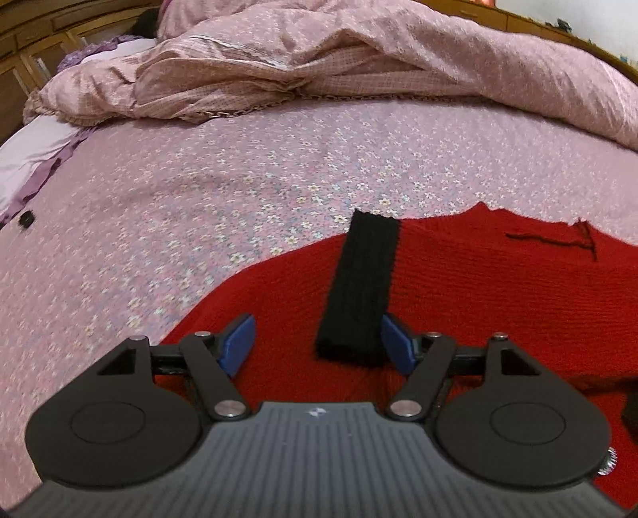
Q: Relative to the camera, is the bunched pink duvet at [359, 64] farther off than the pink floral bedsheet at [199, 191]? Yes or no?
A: yes
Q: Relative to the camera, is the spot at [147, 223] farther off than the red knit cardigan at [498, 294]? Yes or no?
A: yes
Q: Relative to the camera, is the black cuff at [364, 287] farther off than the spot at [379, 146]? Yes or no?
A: no
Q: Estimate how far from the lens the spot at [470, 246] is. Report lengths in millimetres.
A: 210 millimetres
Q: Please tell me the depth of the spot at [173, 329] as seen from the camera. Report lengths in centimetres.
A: 19 centimetres
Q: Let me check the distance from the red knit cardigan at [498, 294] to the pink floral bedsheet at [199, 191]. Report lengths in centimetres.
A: 30 centimetres
